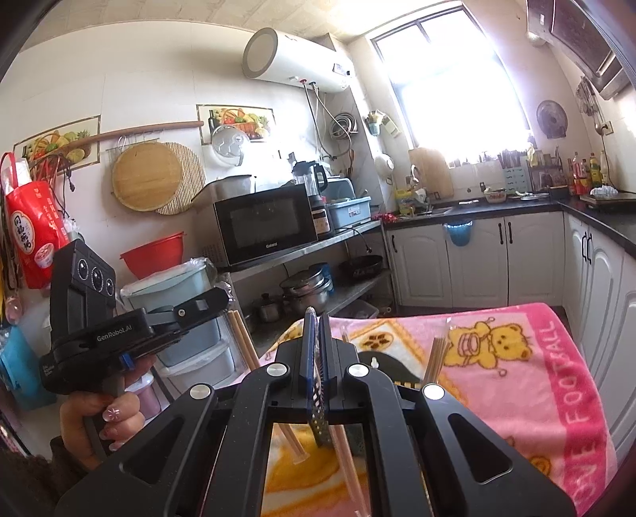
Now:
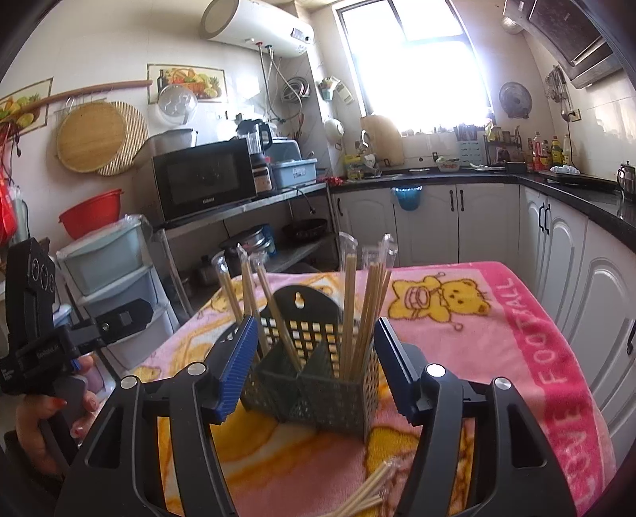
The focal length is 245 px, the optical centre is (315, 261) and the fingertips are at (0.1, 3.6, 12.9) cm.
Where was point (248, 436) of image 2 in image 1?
[319, 468]
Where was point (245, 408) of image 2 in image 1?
[317, 444]
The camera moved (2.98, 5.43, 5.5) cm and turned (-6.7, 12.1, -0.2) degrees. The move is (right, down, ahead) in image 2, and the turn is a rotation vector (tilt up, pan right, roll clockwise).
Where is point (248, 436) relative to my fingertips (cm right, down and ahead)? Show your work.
Same point in image 1: (319, 468)
Lens distortion: too large to triangulate
Depth by eye ≈ 23.9 cm
Right of the camera ≈ -8.4 cm
Down from the camera ≈ 21.9 cm
Offset = (right, down, depth) − fingertips = (-8.4, 21.9, 23.9) − (0.1, 3.6, 12.9) = (-8.5, 18.3, 11.0) cm
Would closing now pinch that exact spot? no
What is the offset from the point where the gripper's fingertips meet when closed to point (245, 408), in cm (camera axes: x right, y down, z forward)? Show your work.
Same point in image 1: (317, 444)
Lens distortion: too large to triangulate
Depth by eye ≈ 27.9 cm
Right of the camera ≈ -9.5 cm
Down from the camera ≈ 19.9 cm
Offset = (right, down, depth) − fingertips = (-9.5, 19.9, 27.9) − (0.1, 3.6, 12.9) = (-9.6, 16.3, 15.0) cm
Would closing now pinch that exact spot? no
